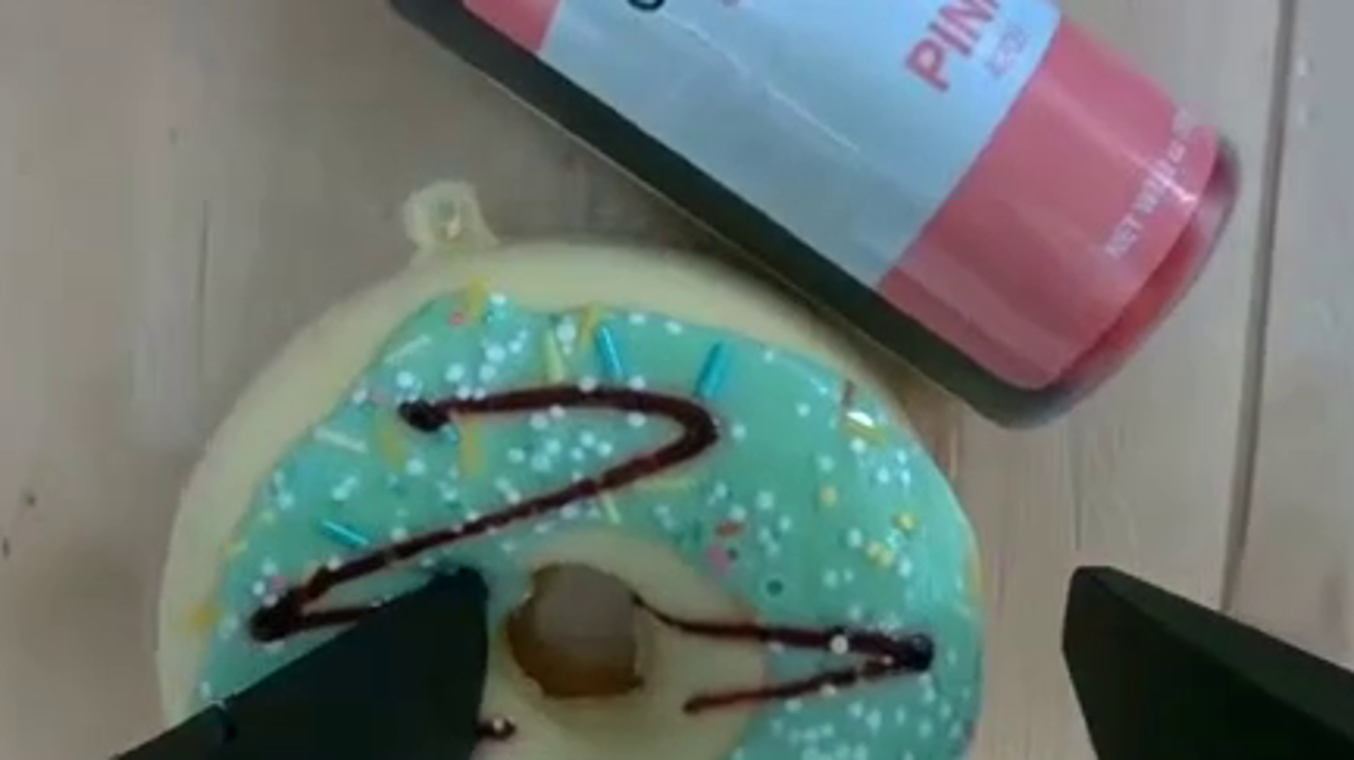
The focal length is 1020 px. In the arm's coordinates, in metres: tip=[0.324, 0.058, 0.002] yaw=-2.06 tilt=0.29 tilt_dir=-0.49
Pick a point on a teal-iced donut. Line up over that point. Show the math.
Teal-iced donut: pixel (586, 636)
Spot straight below the gripper: (805, 631)
Error right in the image: about -0.023 m
Error up in the image: about 0.000 m
Image right, in the arm's axes = (cos(yaw), sin(yaw)) = (cos(-2.06), sin(-2.06)) = (-0.470, -0.883)
Image up, in the arm's axes = (-sin(yaw), cos(yaw)) = (0.883, -0.470)
Move = error right * image right + error up * image up = -0.023 * (-0.470, -0.883) + 0.000 * (0.883, -0.470) = (0.011, 0.020) m
New position = tip + move = (0.324, 0.058) + (0.011, 0.020) = (0.335, 0.078) m
Distance to move = sqrt(0.011^2 + 0.020^2) = 0.023 m
Lined up before the move (within 0.02 m)? 0.023 >= 0.02, so no
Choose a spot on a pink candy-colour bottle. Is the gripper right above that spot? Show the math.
Pink candy-colour bottle: pixel (802, 117)
Spot straight below the gripper: (805, 631)
Error right in the image: about -0.003 m
Error up in the image: about 0.048 m
Image right, in the arm's axes = (cos(yaw), sin(yaw)) = (cos(-2.06), sin(-2.06)) = (-0.470, -0.883)
Image up, in the arm's axes = (-sin(yaw), cos(yaw)) = (0.883, -0.470)
Move = error right * image right + error up * image up = -0.003 * (-0.470, -0.883) + 0.048 * (0.883, -0.470) = (0.044, -0.020) m
New position = tip + move = (0.324, 0.058) + (0.044, -0.020) = (0.368, 0.038) m
Distance to move = sqrt(0.044^2 + (-0.020)^2) = 0.048 m
Lined up (within 0.02 m)? 0.048 >= 0.02, so no
